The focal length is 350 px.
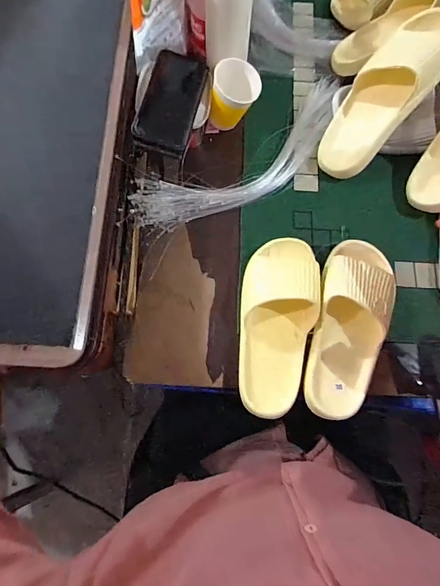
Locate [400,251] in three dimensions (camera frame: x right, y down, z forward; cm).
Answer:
(28.3, -6.6, 55.6)

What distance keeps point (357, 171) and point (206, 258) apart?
26.2 centimetres

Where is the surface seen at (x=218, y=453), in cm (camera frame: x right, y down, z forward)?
(-0.2, 23.6, 52.0)

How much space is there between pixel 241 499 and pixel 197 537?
0.257ft

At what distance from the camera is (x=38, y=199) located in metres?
0.461

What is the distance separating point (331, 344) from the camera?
484 millimetres

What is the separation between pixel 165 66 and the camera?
1.821 ft

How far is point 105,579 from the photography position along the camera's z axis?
23.6 cm

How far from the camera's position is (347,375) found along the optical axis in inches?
18.58

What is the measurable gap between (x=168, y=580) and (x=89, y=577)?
5.3cm

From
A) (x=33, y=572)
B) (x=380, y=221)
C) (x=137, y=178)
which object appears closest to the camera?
(x=33, y=572)

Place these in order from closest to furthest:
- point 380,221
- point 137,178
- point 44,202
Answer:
point 44,202
point 137,178
point 380,221

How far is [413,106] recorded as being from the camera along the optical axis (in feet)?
1.638

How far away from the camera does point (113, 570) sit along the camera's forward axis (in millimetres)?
245

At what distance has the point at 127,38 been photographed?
1.633ft

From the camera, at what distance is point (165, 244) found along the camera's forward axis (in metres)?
0.535

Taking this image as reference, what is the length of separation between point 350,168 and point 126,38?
0.372 metres

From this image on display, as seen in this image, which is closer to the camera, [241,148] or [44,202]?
[44,202]

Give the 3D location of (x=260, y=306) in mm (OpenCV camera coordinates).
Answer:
(55, 19, 474)

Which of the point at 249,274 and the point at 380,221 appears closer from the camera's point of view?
the point at 249,274

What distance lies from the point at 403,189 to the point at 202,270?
1.113 ft

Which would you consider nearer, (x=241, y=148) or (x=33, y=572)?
(x=33, y=572)

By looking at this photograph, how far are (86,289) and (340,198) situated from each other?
408 mm
